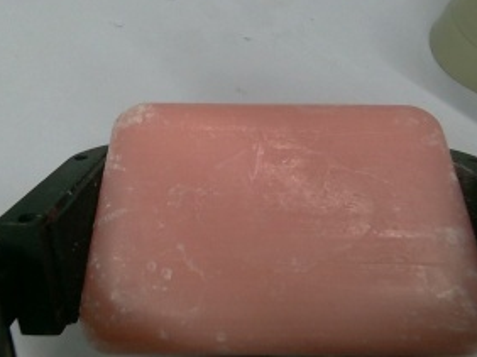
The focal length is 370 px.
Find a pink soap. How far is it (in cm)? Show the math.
Pixel: (283, 244)
Endpoints: (95, 230), (471, 230)
Size in pixels = 471 - 95 = 376 px
Real size ~ 6.9 cm
Depth = focal length * real size / size in pixels = 370 * 6.9 / 376 = 6.8 cm
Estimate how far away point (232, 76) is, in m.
0.124
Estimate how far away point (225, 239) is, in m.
0.065
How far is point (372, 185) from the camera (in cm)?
7.0
